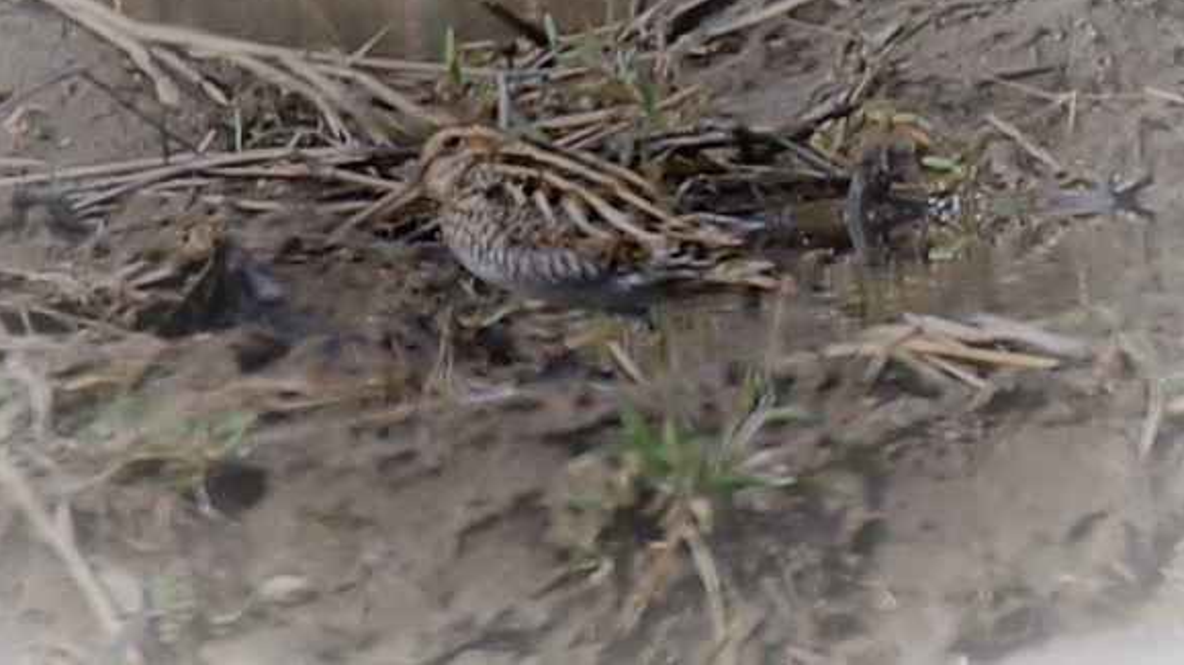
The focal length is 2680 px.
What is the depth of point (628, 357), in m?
1.421
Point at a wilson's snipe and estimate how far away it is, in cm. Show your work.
Location: (569, 226)
Edge pixels: (405, 185), (773, 283)
Apparent size = √((773 − 405)² + (283 − 185)²) = 381 px
Physical size ≈ 20.5 cm
Distance from the camera = focal length × physical size ÷ apparent size = 2680 × 20.5 ÷ 381 = 144.2 cm
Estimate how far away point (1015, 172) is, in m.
1.500
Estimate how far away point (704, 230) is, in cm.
144.4
